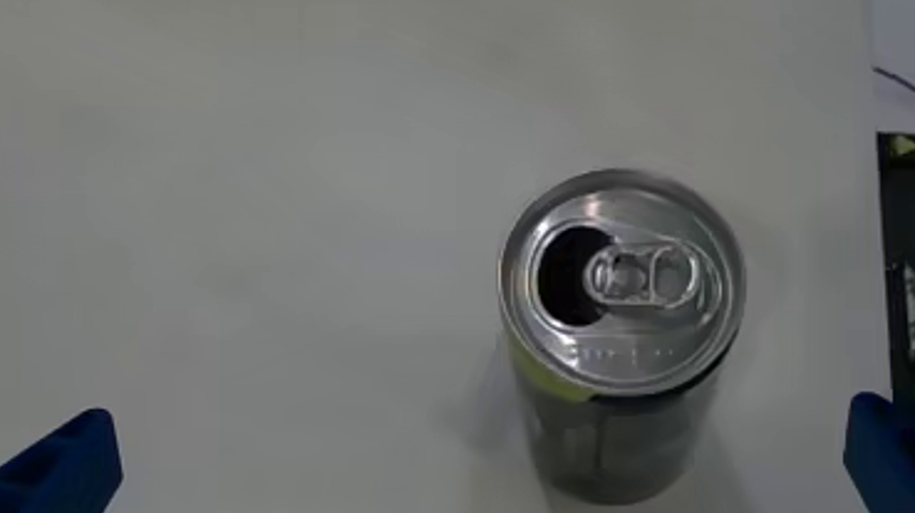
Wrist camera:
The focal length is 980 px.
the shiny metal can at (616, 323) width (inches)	1.9
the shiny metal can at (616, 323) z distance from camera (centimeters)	20.3
